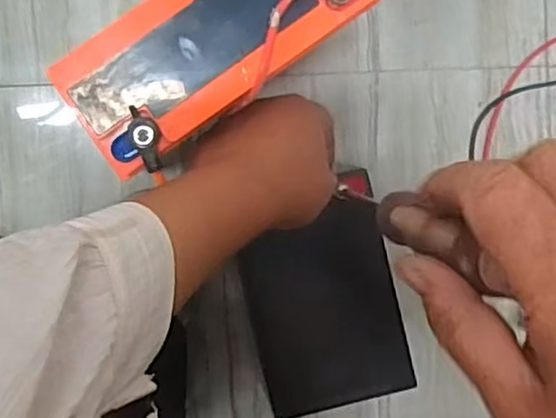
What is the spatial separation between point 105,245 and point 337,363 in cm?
26.3

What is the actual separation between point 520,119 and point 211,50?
33.5cm

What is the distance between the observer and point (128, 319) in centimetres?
24.6

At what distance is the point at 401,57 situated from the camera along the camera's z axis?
0.562 m

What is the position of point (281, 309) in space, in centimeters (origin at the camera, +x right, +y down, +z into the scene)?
(0.1, 6.9, 46.8)

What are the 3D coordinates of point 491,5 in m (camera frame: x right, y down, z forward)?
(0.180, -0.174, 0.571)

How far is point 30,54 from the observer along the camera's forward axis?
507 mm

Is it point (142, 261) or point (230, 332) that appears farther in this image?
point (230, 332)

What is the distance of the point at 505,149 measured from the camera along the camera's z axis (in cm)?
58.7

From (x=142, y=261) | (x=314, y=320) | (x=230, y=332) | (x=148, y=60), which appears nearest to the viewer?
(x=142, y=261)

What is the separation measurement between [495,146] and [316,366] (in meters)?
0.254

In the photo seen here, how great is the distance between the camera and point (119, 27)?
342 mm

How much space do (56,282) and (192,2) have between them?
0.197m

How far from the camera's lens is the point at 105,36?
1.117ft

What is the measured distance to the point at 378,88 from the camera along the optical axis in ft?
1.834

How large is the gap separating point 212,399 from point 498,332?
1.246 ft

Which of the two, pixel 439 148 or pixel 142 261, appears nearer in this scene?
pixel 142 261

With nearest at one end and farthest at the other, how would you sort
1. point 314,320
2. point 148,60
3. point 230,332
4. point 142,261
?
point 142,261, point 148,60, point 314,320, point 230,332

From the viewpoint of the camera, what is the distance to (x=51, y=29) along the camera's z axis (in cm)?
50.7

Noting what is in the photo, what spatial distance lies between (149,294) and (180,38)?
15.9cm

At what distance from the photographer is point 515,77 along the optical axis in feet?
1.910

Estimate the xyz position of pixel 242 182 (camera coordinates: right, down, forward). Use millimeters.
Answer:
(-17, -13, 314)
